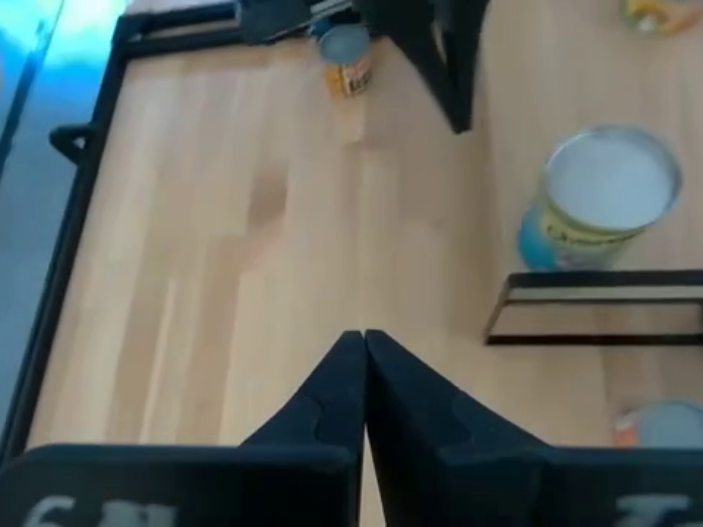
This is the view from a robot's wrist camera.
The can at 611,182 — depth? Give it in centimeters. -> 26.4 cm.
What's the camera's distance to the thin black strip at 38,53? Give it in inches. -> 89.0 in.
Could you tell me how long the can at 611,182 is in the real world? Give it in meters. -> 0.108 m.
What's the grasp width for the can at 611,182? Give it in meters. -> 0.063 m.
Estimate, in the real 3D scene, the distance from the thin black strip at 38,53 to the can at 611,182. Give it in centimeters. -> 268.3 cm.
